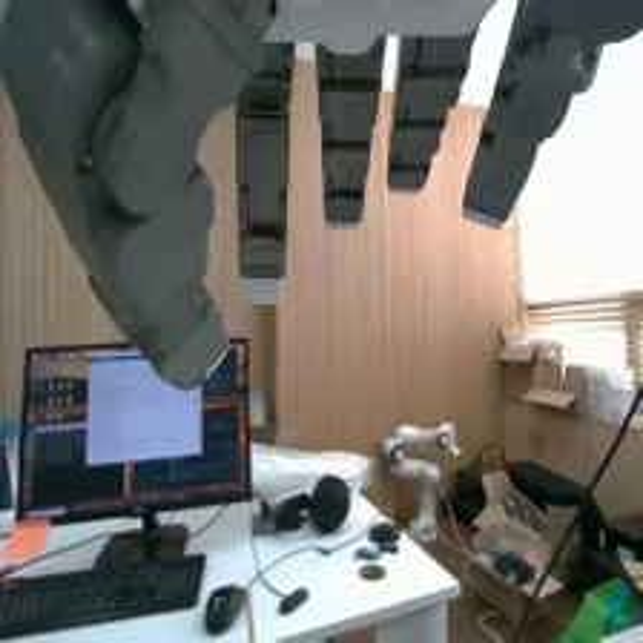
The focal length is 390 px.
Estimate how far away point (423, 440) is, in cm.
268.1
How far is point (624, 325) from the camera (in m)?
2.594
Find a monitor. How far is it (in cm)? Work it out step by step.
Pixel: (73, 423)
Edge pixels: (21, 446), (248, 446)
Size in pixels = 248 − 21 = 227 px
True size ≈ 53.0 cm
Distance = focal length × true size ÷ size in pixels = 390 × 53.0 ÷ 227 = 91.1 cm
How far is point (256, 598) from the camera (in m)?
0.783
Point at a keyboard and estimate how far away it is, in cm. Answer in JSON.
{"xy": [44, 604], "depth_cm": 76.8}
